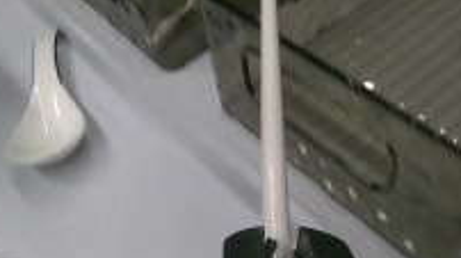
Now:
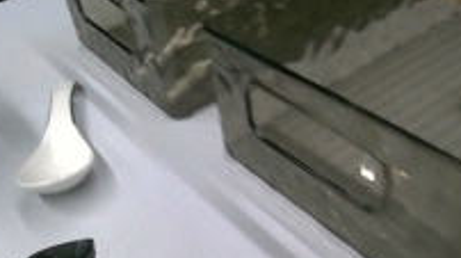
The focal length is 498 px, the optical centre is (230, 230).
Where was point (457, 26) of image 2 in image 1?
out of view
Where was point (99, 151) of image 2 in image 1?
[90, 112]
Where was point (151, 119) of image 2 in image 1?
[142, 72]
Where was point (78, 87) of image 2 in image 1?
[61, 36]
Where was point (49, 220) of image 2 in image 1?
[46, 192]
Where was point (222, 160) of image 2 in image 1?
[220, 120]
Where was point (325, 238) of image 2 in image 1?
[327, 206]
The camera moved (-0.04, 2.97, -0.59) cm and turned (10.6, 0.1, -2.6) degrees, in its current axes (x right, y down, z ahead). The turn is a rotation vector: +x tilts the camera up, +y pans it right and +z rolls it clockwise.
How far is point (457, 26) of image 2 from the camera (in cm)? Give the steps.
In image 1: out of view, so can't triangulate
Depth ≈ 35.2 cm
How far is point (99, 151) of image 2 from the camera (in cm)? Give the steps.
In image 1: (90, 112)
Lens distortion: small
Without the rotation = (90, 112) rotated by (-10.6, -0.1, 2.6) degrees = (96, 200)
Shift in y = 200 − 151 = 49 px
Pixels from centre = 200 − 230 = -30 px
Depth = (focal length × move down − pixels from centre × move ahead) ÷ shift = (498 × 2.97 − (-30) × (-0.59)) ÷ 49 = (1479.06 − 17.7) ÷ 49 = 1461.36 ÷ 49 = 29.8 cm
